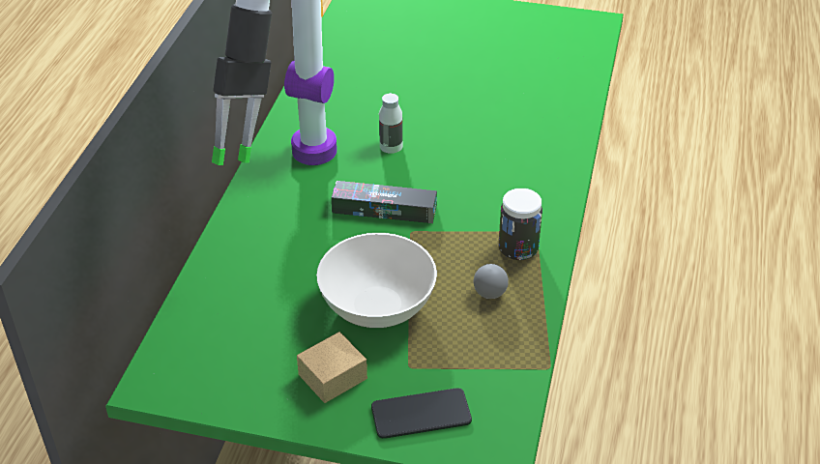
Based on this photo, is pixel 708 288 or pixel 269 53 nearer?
pixel 269 53

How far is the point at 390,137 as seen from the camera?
2158 millimetres

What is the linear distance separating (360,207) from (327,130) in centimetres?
21.4

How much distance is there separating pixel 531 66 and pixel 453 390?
2.923 ft

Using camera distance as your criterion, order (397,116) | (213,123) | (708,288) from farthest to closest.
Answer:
1. (708,288)
2. (213,123)
3. (397,116)

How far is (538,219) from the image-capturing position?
6.273 ft

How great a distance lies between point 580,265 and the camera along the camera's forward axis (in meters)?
3.112

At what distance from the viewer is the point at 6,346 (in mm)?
2900

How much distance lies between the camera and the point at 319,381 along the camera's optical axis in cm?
171.5

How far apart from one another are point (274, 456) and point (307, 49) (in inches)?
41.61

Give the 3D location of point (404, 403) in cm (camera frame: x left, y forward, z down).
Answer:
(0.8, 172.7, 25.6)

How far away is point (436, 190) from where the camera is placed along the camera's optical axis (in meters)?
2.044

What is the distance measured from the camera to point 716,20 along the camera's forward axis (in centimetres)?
401.0

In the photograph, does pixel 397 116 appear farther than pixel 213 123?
No

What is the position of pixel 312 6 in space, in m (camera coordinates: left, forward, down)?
(0.164, 1.959, -0.382)

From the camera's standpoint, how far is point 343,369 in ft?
5.666

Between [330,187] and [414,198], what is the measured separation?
6.88 inches
